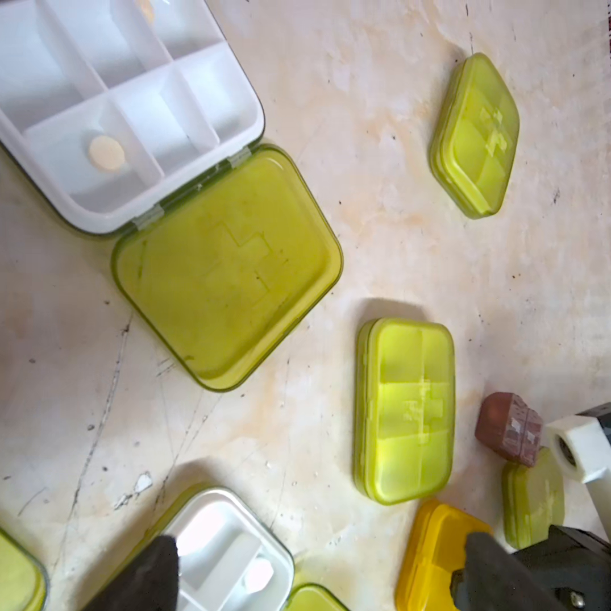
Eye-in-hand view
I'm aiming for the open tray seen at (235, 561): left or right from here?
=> I'd say left.
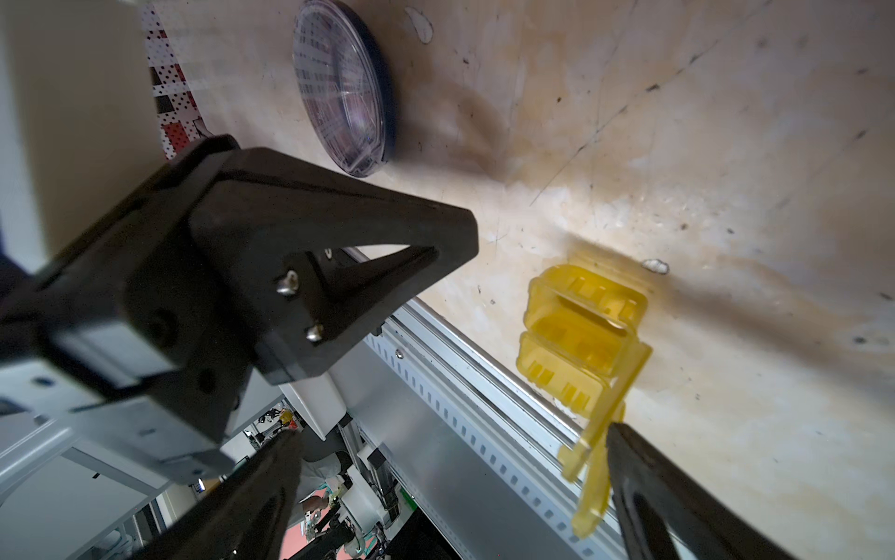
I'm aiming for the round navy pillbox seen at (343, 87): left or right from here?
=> I'd say left.
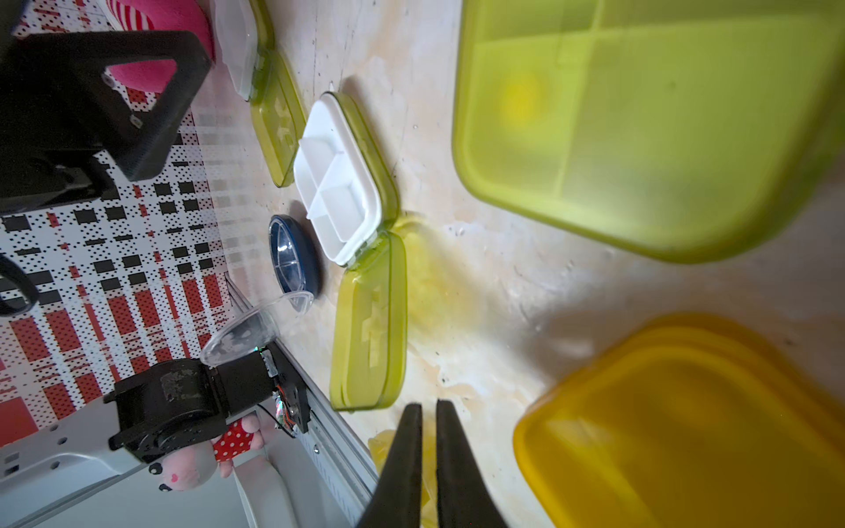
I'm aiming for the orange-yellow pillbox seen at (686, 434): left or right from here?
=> I'd say right.
